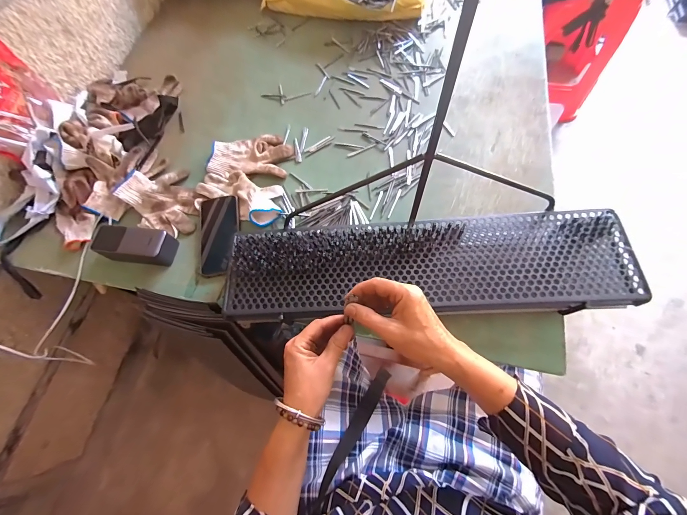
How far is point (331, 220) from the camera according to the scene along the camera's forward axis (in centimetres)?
57.0

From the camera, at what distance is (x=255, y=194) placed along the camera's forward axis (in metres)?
0.577

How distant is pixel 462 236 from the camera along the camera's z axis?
464 mm

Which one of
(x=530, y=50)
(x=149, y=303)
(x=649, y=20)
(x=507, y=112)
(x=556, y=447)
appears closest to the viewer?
(x=556, y=447)

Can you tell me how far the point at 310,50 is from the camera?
780 millimetres

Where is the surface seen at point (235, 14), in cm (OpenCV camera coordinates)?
(-30.3, -68.2, 83.3)

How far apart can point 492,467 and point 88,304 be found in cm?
100.9

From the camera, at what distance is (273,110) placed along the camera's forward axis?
2.300ft

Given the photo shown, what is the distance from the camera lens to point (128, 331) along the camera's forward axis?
93.9 cm

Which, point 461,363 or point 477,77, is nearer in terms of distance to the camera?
point 461,363

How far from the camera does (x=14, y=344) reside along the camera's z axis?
695 millimetres

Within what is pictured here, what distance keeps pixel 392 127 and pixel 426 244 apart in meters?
0.322

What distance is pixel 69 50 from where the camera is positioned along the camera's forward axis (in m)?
0.681

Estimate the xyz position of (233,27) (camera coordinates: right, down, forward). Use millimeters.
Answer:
(-303, -634, 818)

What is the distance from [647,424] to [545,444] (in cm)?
109.9

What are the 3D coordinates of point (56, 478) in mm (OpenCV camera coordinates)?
(-815, 627, 842)

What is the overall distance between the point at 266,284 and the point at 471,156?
18.96 inches

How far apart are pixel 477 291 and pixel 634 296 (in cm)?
21.2

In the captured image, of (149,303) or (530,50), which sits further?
(530,50)

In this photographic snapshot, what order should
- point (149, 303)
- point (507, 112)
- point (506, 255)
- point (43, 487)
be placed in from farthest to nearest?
1. point (43, 487)
2. point (507, 112)
3. point (149, 303)
4. point (506, 255)

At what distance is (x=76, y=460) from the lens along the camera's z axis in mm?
892

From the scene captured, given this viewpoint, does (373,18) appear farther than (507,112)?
Yes

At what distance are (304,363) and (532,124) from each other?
2.162ft
